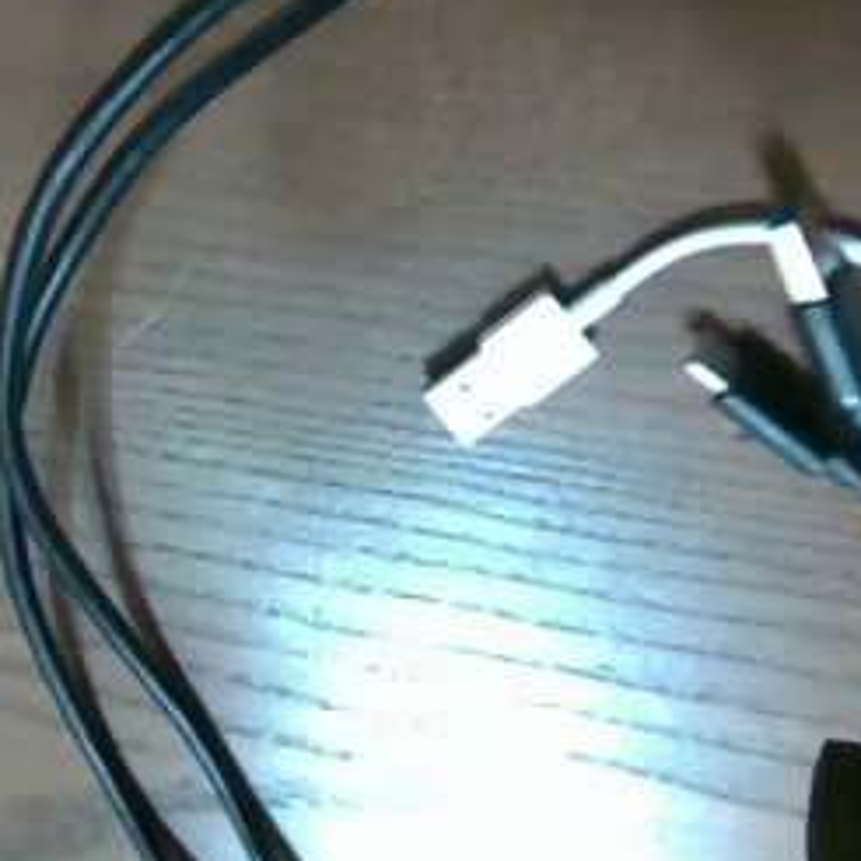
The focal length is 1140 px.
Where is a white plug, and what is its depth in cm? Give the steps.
Location: (533, 351)
Opposite edges: (442, 418), (573, 319)
Size in the image = sqrt((573 - 442)**2 + (418 - 319)**2) = 164 px
True size ~ 2.7 cm
Depth = focal length * true size / size in the image = 1140 * 2.7 / 164 = 18.8 cm
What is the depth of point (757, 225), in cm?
17.6
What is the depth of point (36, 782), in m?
0.222
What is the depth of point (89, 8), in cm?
18.1
